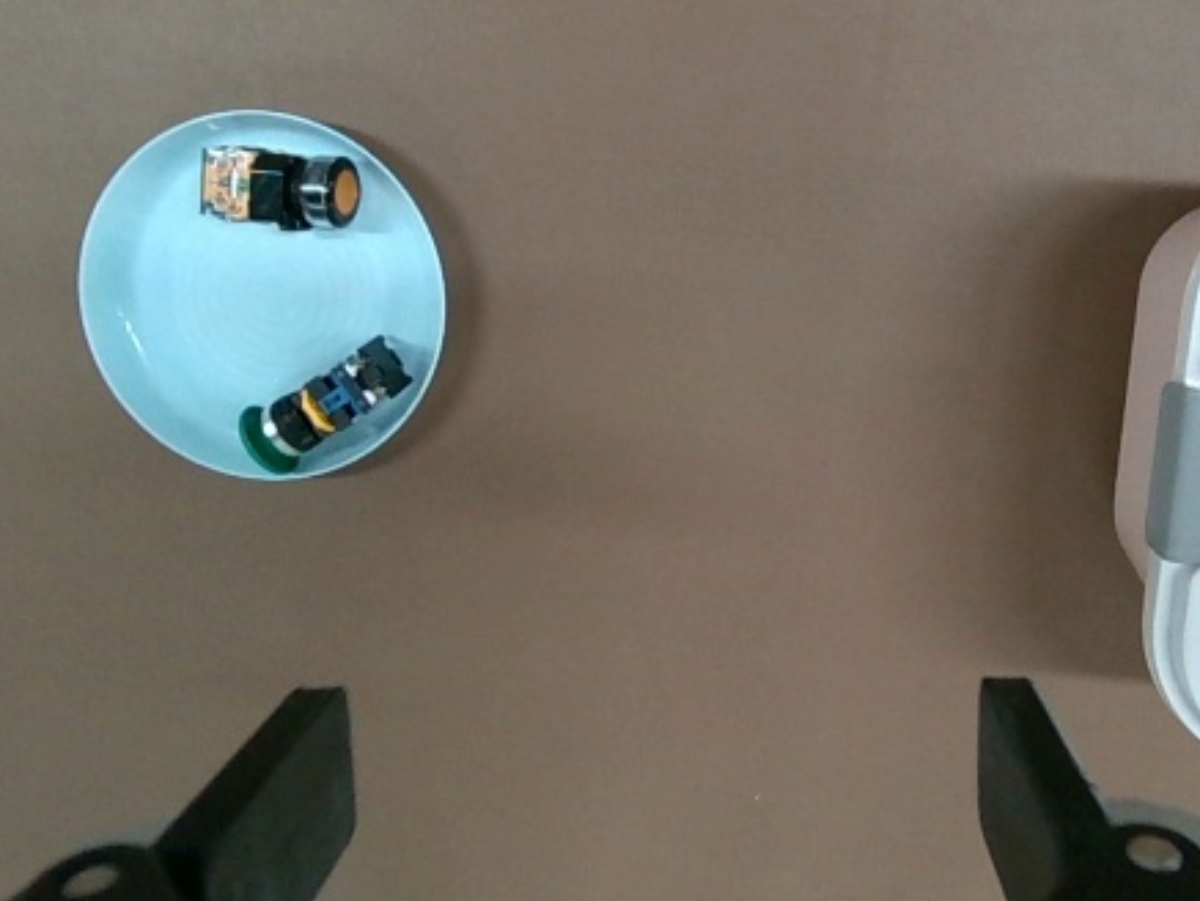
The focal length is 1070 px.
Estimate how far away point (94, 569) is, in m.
0.57
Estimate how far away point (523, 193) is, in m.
0.53
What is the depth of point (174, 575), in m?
0.56
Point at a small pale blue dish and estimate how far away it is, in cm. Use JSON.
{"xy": [215, 317], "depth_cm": 54.2}
